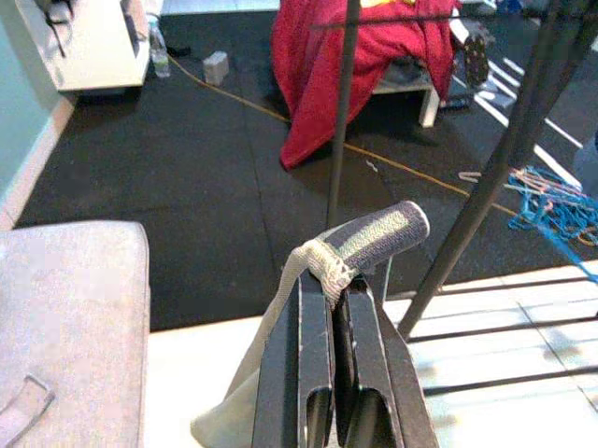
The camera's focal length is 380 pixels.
| camera-to-grey striped garment at (374, 233) distance | 95 mm |
| depth at the point at (473, 77) | 1167 mm |
| depth of the point at (141, 351) | 579 mm |
| the point at (511, 357) camera distance | 894 mm |
| depth reading for the point at (329, 427) | 69 mm |
| Euclidean the point at (329, 427)–the grey striped garment at (374, 233) | 46 mm |
| further back: the point at (460, 294) or the point at (476, 74) | the point at (476, 74) |
